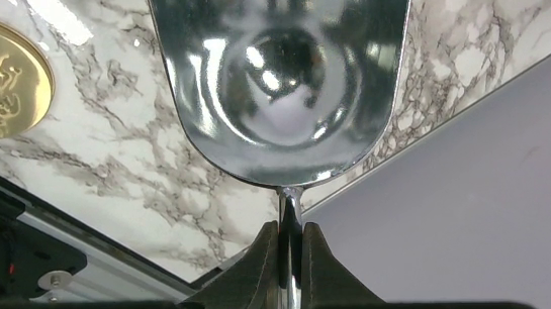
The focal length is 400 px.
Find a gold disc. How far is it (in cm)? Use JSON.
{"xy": [18, 76], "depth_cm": 25.4}
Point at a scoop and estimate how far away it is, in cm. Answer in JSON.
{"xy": [279, 26], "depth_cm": 11.0}
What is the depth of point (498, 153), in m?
0.527
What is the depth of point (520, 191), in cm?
49.2
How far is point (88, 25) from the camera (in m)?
0.262
